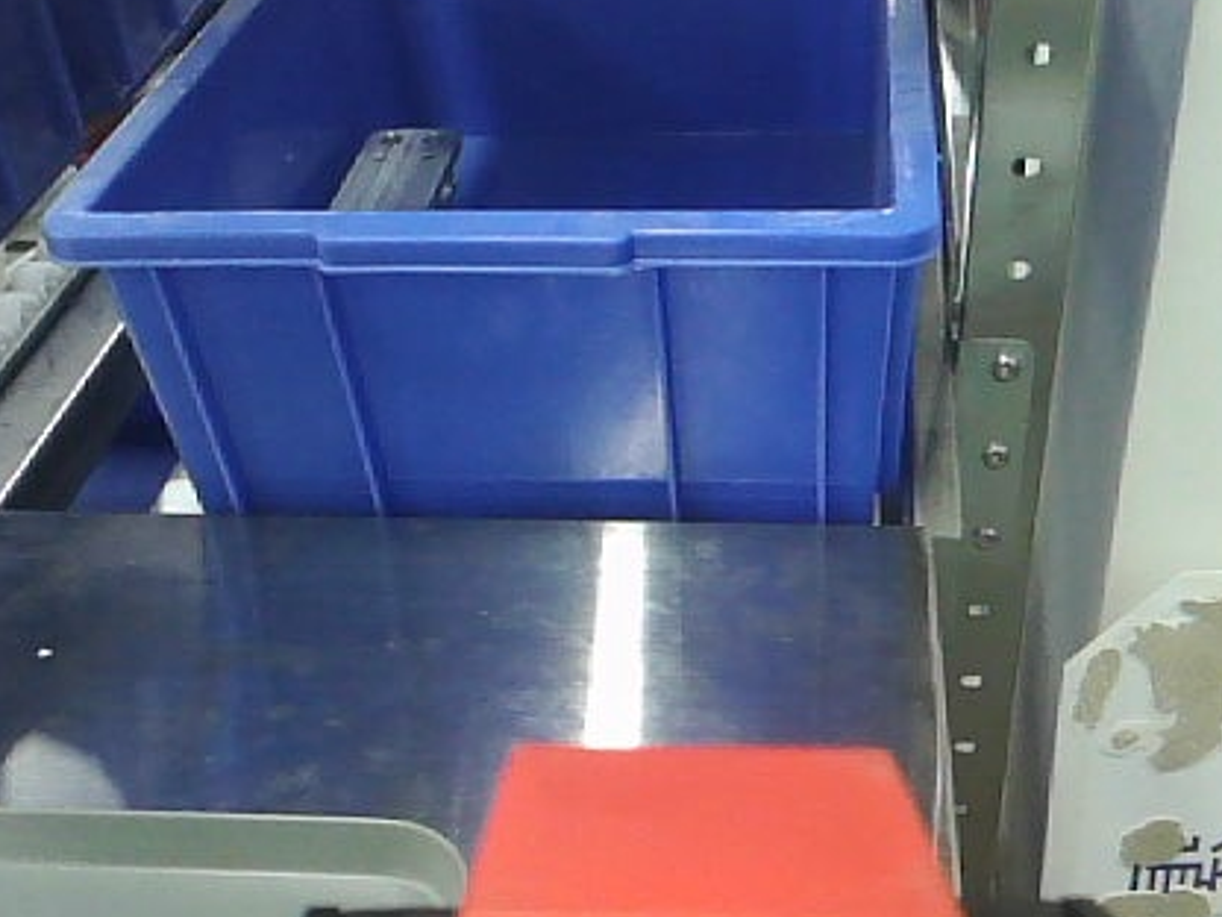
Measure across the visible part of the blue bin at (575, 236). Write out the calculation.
True size ~ 34.1 cm
Opposite edges: (51, 236), (938, 236)
Size in the image = 938 - 51 = 887 px
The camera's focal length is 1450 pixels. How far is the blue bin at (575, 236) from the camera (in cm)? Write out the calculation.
Distance from the camera = focal length * true size / size in the image = 1450 * 34.1 / 887 = 55.7 cm
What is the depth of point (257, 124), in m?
0.736
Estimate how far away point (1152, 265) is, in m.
0.779
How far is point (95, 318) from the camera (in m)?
0.797
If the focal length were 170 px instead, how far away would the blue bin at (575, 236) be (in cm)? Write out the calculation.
Distance from the camera = focal length * true size / size in the image = 170 * 34.1 / 887 = 6.5 cm
